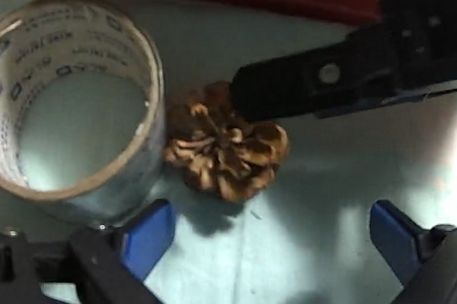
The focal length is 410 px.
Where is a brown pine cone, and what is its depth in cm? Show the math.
Location: (229, 157)
Edges: (173, 106), (268, 183)
Size in pixels = √((268 - 173)² + (183 - 106)²) = 122 px
Physical size ≈ 5.4 cm
Depth = focal length × physical size / size in pixels = 410 × 5.4 / 122 = 18.1 cm
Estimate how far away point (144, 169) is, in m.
0.152
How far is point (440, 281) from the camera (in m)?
0.074
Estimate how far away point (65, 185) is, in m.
0.177
